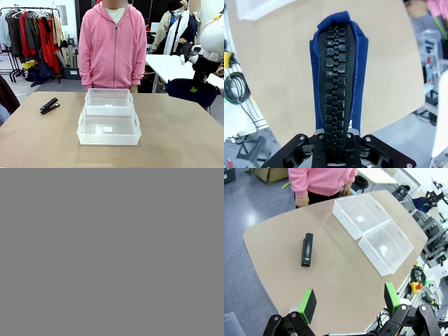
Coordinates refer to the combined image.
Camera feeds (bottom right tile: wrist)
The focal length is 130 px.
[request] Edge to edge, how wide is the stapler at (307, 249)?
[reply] Something like 3.1cm.
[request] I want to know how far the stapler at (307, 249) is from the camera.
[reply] It's about 43.4cm away.
